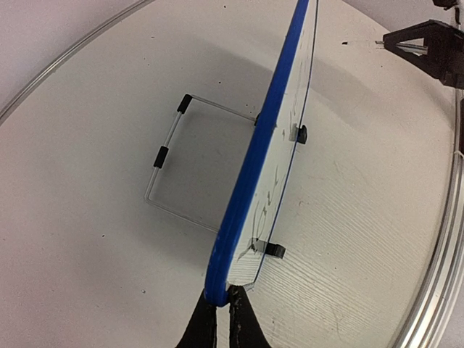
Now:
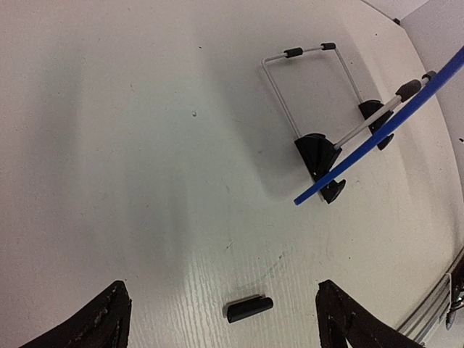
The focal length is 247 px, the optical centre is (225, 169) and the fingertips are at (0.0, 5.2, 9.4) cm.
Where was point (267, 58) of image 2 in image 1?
[148, 190]
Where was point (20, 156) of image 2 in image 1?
out of view
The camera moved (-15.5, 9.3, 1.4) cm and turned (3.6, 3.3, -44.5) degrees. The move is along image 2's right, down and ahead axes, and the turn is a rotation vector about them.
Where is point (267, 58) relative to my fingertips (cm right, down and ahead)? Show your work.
Match in image 1: (148, 190)
Lens distortion: large, but it has little effect on this depth
Without the rotation = (148, 190) rotated by (-3.6, -3.3, 44.5) degrees = (135, 138)
Shift in x = 135 - 267 = -132 px
Pixels from centre = 135 - 225 = -90 px
Depth = (focal length · move right - pixels from centre · move ahead) / shift = (247 · (-15.5) - (-90) · 1.4) / (-132) = (-3828.5 - (-126)) / (-132) = -3702.5 / (-132) = 28.0 cm
Right of the camera ≈ 5.2 cm
Down from the camera ≈ -13.6 cm
From the fingertips = (right, down, depth) - fingertips = (5.2, -13.6, 28.0) - (0.0, 5.2, 9.4) = (5.2, -18.8, 18.6) cm
Between the fingers? no
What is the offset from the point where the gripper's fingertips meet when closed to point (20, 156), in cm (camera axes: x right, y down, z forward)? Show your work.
Match in image 1: out of view, so can't triangulate
Depth by eye ≈ 15.1 cm
Right of the camera ≈ -16.5 cm
Down from the camera ≈ -1.1 cm
From the fingertips = (right, down, depth) - fingertips = (-16.5, -1.1, 15.1) - (0.0, 5.2, 9.4) = (-16.5, -6.3, 5.7) cm
Between the fingers? no
